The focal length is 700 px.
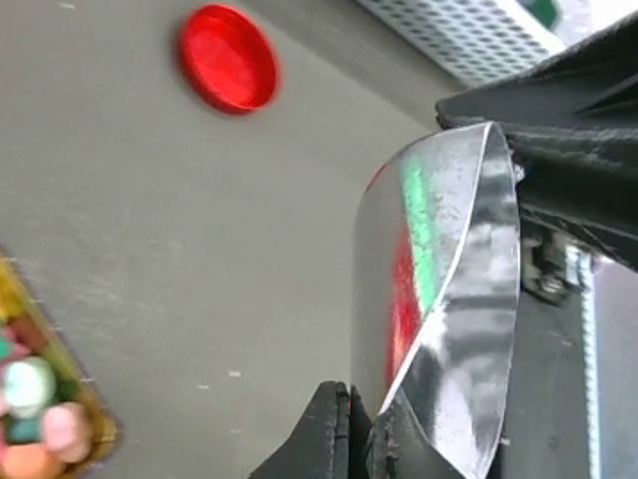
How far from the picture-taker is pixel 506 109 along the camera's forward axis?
0.200m

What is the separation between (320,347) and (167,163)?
0.447 feet

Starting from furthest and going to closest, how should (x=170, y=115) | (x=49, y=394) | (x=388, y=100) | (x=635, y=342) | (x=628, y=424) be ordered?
1. (x=635, y=342)
2. (x=628, y=424)
3. (x=388, y=100)
4. (x=170, y=115)
5. (x=49, y=394)

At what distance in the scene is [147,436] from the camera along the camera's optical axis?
1.074 feet

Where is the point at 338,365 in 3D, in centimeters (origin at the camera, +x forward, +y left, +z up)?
(42.0, -1.2, -7.7)

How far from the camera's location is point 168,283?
1.186 feet

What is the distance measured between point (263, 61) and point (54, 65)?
130mm

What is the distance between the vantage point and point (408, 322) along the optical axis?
4.98 inches

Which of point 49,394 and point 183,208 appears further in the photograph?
point 183,208

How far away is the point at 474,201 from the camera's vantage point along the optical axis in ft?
0.493

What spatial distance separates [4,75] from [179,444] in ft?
0.628

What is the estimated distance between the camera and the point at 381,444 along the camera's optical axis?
104mm

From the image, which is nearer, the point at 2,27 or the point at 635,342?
the point at 2,27

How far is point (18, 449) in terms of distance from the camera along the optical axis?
268mm

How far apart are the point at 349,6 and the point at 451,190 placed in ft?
1.344

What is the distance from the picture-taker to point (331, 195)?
1.503 ft

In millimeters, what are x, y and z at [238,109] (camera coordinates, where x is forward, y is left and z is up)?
(419, 46, 74)

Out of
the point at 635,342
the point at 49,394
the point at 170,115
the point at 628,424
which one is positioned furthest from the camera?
the point at 635,342

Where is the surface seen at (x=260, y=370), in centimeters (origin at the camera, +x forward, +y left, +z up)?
(38.1, 3.2, -7.2)

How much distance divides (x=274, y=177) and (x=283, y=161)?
1.4 centimetres

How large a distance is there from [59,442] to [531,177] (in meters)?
0.198

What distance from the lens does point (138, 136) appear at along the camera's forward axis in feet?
1.238

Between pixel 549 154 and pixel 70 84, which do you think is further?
pixel 70 84
